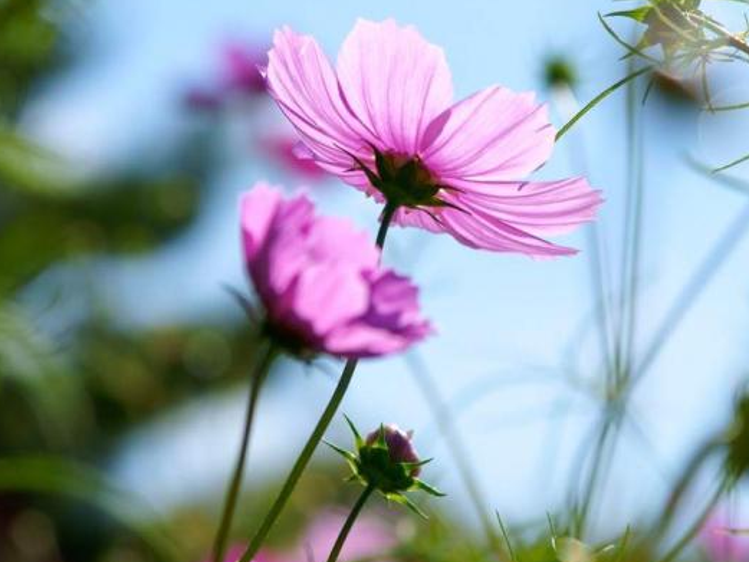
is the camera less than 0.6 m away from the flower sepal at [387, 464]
Yes

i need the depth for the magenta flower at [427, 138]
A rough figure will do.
0.41 m

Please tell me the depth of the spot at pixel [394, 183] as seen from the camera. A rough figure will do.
0.41 m

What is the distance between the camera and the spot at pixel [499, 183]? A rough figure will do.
0.41 m

